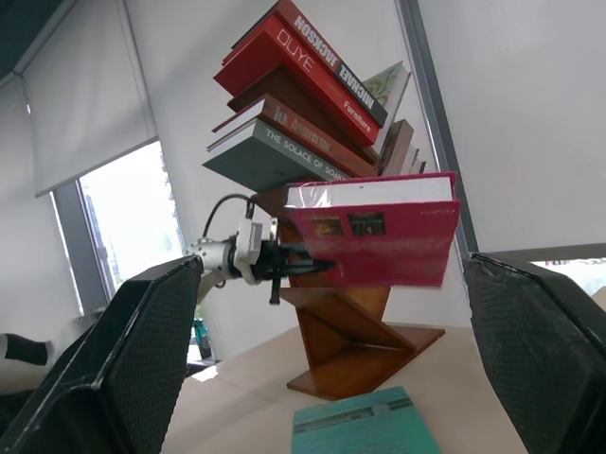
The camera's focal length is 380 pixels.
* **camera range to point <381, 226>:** 36.8 cm
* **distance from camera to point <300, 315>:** 68.8 cm
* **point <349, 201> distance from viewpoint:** 35.2 cm
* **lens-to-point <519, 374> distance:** 7.5 cm
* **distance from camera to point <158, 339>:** 7.3 cm
